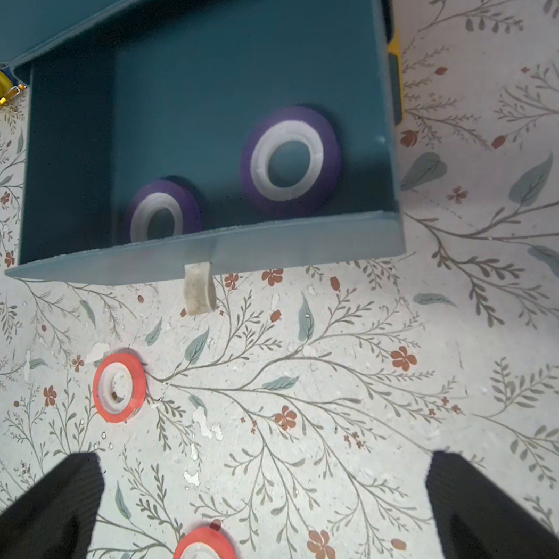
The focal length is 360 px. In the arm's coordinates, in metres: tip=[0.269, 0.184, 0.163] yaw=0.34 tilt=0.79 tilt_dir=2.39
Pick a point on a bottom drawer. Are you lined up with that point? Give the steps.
Bottom drawer: pixel (152, 95)
Spot straight below the gripper: (365, 405)
Gap right in the image: about -0.113 m
Gap up in the image: about 0.186 m
Image right, in the arm's axes = (cos(yaw), sin(yaw)) = (cos(0.34), sin(0.34)) = (0.943, 0.333)
Image up, in the arm's axes = (-sin(yaw), cos(yaw)) = (-0.333, 0.943)
Move = gap right * image right + gap up * image up = -0.113 * (0.943, 0.333) + 0.186 * (-0.333, 0.943) = (-0.168, 0.138) m
Target = tip + move = (0.269, 0.184) + (-0.168, 0.138) = (0.101, 0.322) m
Length of the move = sqrt((-0.168)^2 + 0.138^2) = 0.217 m
Lined up (within 0.02 m)? 0.217 >= 0.02, so no
